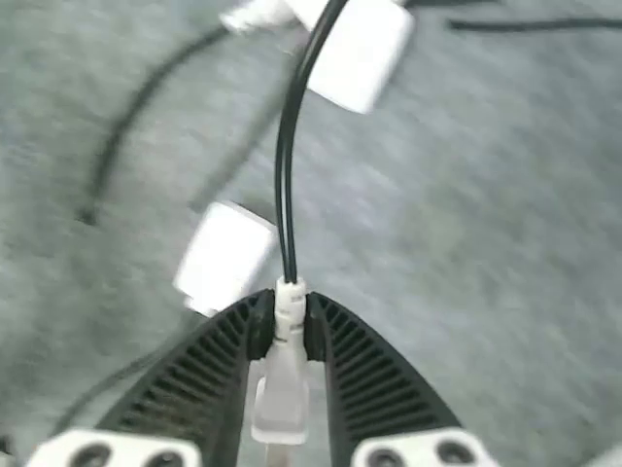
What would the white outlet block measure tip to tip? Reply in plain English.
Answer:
Best guess, 0.060 m.
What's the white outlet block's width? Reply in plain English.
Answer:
Around 0.039 m across.
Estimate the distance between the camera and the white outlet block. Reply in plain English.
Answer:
Depth: 0.229 m.
